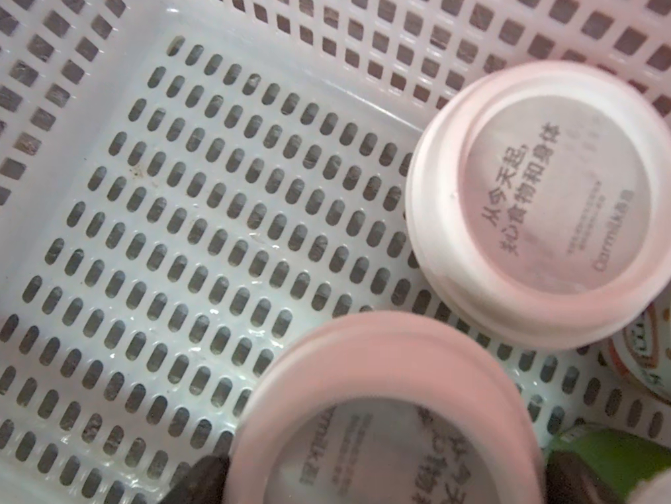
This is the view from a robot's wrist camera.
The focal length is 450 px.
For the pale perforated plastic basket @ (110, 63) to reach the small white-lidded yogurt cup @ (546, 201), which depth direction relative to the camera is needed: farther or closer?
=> closer
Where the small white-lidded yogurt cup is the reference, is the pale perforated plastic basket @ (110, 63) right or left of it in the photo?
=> left
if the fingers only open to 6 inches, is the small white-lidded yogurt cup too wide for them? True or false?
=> false
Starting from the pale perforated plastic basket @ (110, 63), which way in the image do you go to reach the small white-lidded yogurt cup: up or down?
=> down
